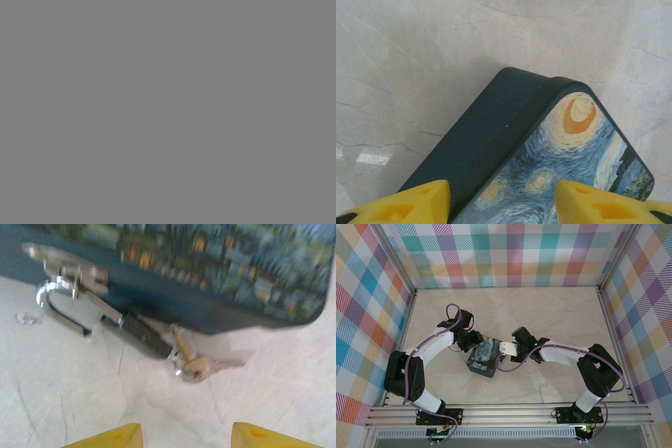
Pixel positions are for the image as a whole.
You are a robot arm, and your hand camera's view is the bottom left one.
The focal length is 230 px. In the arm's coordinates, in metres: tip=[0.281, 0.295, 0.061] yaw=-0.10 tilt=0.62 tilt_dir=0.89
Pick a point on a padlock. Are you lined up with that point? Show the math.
Padlock: at (139, 334)
Going straight down, the gripper lands at: (157, 411)
Gap right in the image ≈ -0.016 m
Gap up in the image ≈ 0.043 m
Image right, in the arm's axes = (cos(yaw), sin(yaw)) = (cos(-0.10), sin(-0.10)) = (0.995, -0.100)
Image up, in the arm's axes = (-sin(yaw), cos(yaw)) = (0.100, 0.995)
Move = gap right * image right + gap up * image up = -0.016 * (0.995, -0.100) + 0.043 * (0.100, 0.995) = (-0.012, 0.044) m
New position = tip + move = (0.281, 0.295) + (-0.012, 0.044) = (0.269, 0.339) m
Length of the move = sqrt((-0.012)^2 + 0.044^2) = 0.046 m
Lined up (within 0.02 m)? 0.046 >= 0.02, so no
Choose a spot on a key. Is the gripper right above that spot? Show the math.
Key: at (187, 358)
Going straight down, the gripper lands at: (157, 411)
Gap right in the image ≈ 0.019 m
Gap up in the image ≈ 0.032 m
Image right, in the arm's axes = (cos(yaw), sin(yaw)) = (cos(-0.10), sin(-0.10)) = (0.995, -0.100)
Image up, in the arm's axes = (-sin(yaw), cos(yaw)) = (0.100, 0.995)
Move = gap right * image right + gap up * image up = 0.019 * (0.995, -0.100) + 0.032 * (0.100, 0.995) = (0.022, 0.030) m
New position = tip + move = (0.281, 0.295) + (0.022, 0.030) = (0.303, 0.325) m
Length of the move = sqrt(0.022^2 + 0.030^2) = 0.037 m
Lined up (within 0.02 m)? 0.037 >= 0.02, so no
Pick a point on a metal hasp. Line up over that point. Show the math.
Metal hasp: at (60, 264)
Going straight down, the gripper lands at: (157, 411)
Gap right in the image ≈ -0.045 m
Gap up in the image ≈ 0.060 m
Image right, in the arm's axes = (cos(yaw), sin(yaw)) = (cos(-0.10), sin(-0.10)) = (0.995, -0.100)
Image up, in the arm's axes = (-sin(yaw), cos(yaw)) = (0.100, 0.995)
Move = gap right * image right + gap up * image up = -0.045 * (0.995, -0.100) + 0.060 * (0.100, 0.995) = (-0.039, 0.064) m
New position = tip + move = (0.281, 0.295) + (-0.039, 0.064) = (0.242, 0.359) m
Length of the move = sqrt((-0.039)^2 + 0.064^2) = 0.075 m
Already lined up (within 0.02 m)? 0.075 >= 0.02, so no
